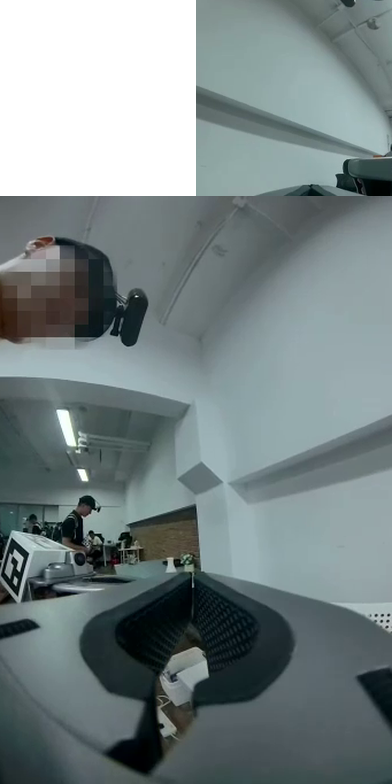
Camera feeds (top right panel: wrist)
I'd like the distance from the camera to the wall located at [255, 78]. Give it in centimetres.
Depth: 86.2cm.
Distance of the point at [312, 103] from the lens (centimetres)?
116.0cm from the camera.
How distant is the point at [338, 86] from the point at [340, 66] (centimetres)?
I'd say 46.7cm.
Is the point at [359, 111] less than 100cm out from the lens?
No.
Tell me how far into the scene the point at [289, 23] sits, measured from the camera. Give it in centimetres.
134.9cm or so.
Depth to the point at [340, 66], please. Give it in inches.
Its depth is about 74.1in.
